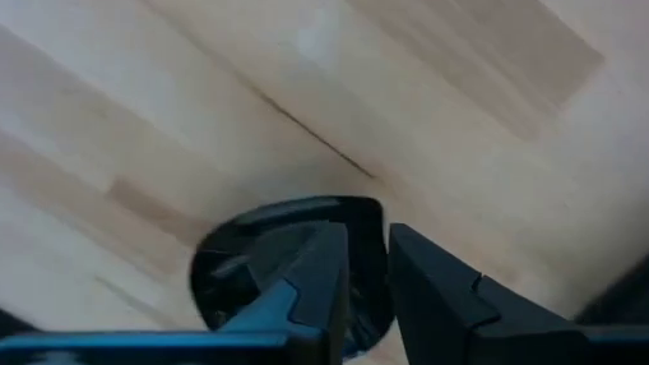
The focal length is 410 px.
Prompt: If I'm looking through this camera, how far away is the rounded glossy black plate seen at (x=250, y=266) (inches)?
Response: About 7.1 inches.

Prompt: How far into the scene is the spot at pixel (x=74, y=171), counting from the camera (inches)?
Response: About 7.8 inches.

Prompt: How far from the camera would you say the spot at pixel (x=372, y=186) is (inches)?
Response: About 7.3 inches.

Prompt: Along the viewing direction, how far away is the spot at pixel (x=585, y=129) (inches)?
Response: About 6.6 inches.

Prompt: Is the spot at pixel (x=73, y=283) nearer the camera than the spot at pixel (x=629, y=109), or is it the reverse?
Response: The spot at pixel (x=629, y=109).

Prompt: Tell me the distance from the camera to the spot at pixel (x=96, y=161). In inches, please.
Response: About 7.7 inches.

Prompt: The spot at pixel (x=101, y=269) is less than 20 inches from camera, true? Reply YES or NO.
Response: YES.

Prompt: How far is the spot at pixel (x=372, y=186) away from the rounded glossy black plate seen at (x=250, y=266) (inches)?
Response: About 2.5 inches.

